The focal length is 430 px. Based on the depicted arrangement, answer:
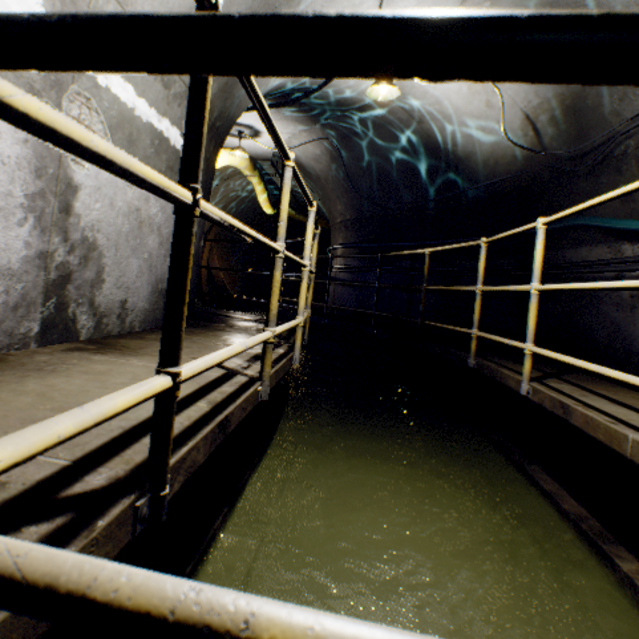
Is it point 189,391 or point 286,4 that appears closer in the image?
point 189,391

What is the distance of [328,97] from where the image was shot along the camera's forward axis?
6.85 meters

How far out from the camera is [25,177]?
2.14m

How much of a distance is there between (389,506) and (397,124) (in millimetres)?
6329

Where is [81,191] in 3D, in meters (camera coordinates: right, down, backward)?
(-1.56, -0.84, -2.60)

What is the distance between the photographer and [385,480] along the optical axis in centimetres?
373

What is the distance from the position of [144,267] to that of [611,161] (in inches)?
192

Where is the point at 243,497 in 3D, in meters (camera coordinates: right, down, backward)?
(-0.49, 1.11, -2.76)

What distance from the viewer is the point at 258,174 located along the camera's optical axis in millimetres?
11231

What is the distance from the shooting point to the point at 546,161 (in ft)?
18.0

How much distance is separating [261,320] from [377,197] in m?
4.33

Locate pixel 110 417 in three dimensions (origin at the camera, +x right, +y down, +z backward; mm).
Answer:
(-397, 183, -794)

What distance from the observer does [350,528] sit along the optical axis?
9.58 ft

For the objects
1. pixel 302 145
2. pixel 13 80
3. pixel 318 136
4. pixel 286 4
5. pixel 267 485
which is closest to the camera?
pixel 13 80

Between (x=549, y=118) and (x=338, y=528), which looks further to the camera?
(x=549, y=118)

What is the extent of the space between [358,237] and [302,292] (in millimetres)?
6337

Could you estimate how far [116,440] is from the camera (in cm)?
130

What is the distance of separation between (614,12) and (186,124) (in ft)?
3.10

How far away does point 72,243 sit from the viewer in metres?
2.60

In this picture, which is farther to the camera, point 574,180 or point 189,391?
point 574,180

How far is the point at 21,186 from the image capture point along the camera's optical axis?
2125mm

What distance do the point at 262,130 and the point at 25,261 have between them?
7342mm

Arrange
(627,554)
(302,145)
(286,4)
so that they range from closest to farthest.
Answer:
1. (627,554)
2. (286,4)
3. (302,145)
